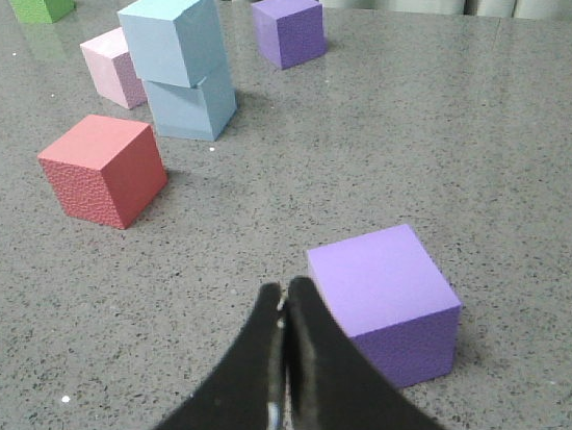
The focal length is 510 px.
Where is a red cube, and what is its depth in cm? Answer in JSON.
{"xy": [104, 168], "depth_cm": 36.8}
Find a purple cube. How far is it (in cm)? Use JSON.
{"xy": [380, 282], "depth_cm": 26.2}
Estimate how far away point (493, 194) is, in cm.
39.1
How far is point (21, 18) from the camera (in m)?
0.778
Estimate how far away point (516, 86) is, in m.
0.507
